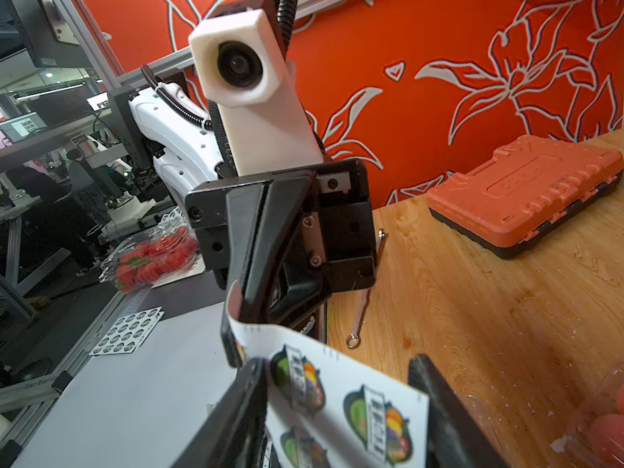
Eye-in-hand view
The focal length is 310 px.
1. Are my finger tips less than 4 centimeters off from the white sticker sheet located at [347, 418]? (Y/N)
Y
